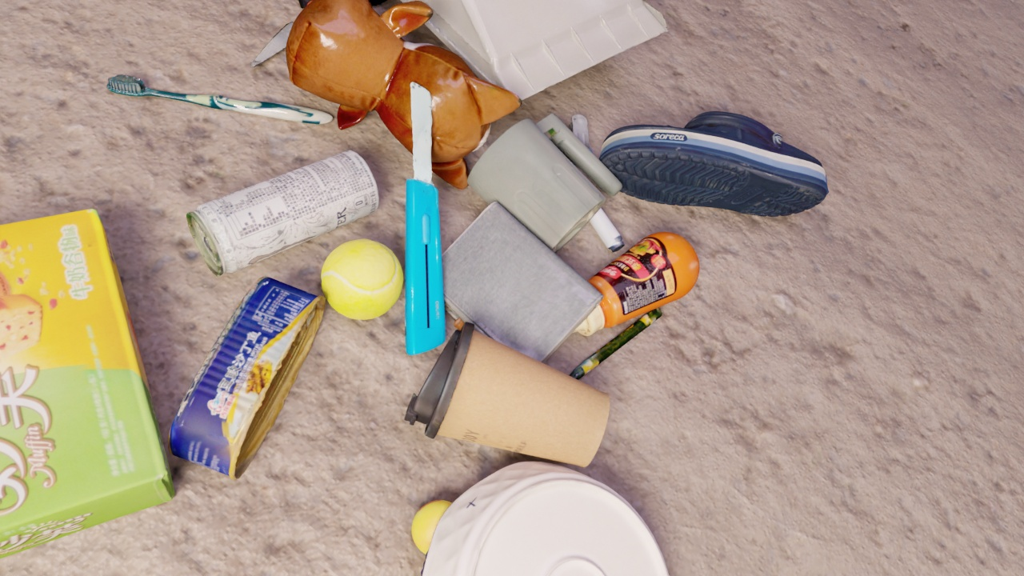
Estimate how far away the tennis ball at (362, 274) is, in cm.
59.4
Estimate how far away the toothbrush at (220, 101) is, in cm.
65.9
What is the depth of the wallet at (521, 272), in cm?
63.4
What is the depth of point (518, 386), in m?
0.520
